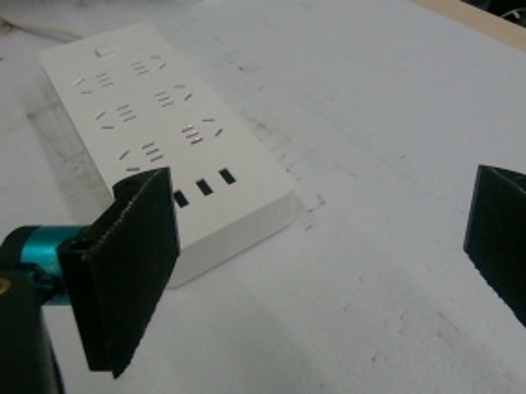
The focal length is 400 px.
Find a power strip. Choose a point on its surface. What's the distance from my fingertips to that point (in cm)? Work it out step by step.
Where the fingertips would meet: pixel (321, 236), depth ≈ 11.2 cm
Power strip: pixel (153, 120), depth ≈ 24.5 cm
Forward = object depth − fingertip depth = 24.5 − 11.2 = 13.3 cm
Right of the fingertips ≈ -9.2 cm
Down from the fingertips ≈ -6.3 cm
Distance = √(forward² + right² + down²) = √(13.3² + (-9.2)² + (-6.3)²) = 17.4 cm
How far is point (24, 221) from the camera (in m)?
0.23
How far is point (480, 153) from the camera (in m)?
0.27
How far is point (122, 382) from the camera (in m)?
0.18
